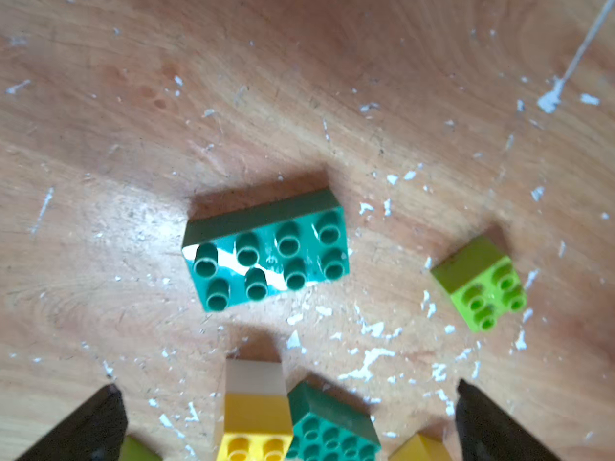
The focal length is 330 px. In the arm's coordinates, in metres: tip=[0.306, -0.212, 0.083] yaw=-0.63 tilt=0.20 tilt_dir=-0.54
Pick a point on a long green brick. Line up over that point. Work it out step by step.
Long green brick: pixel (264, 255)
Where the gripper would land: (263, 297)
Error right in the picture ~ 0.002 m
Error up in the picture ~ 0.016 m
Picture right, in the arm's axes = (cos(yaw), sin(yaw)) = (cos(-0.63), sin(-0.63)) = (0.808, -0.589)
Picture up, in the arm's axes = (-sin(yaw), cos(yaw)) = (0.589, 0.808)
Move = error right * picture right + error up * picture up = 0.002 * (0.808, -0.589) + 0.016 * (0.589, 0.808) = (0.011, 0.012) m
Target = tip + move = (0.306, -0.212) + (0.011, 0.012) = (0.317, -0.200) m
Distance to move = sqrt(0.011**2 + 0.012**2) = 0.016 m
Lined up already (within 0.02 m)? 0.016 < 0.02, so yes
